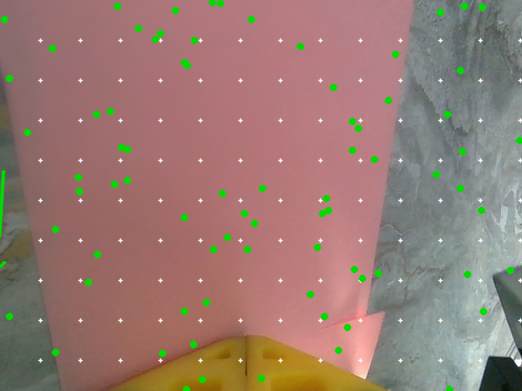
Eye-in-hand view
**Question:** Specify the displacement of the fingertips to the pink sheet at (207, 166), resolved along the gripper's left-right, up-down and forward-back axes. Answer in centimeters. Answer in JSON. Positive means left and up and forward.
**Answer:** {"left_cm": 0.8, "up_cm": 4.9, "forward_cm": 0.6}

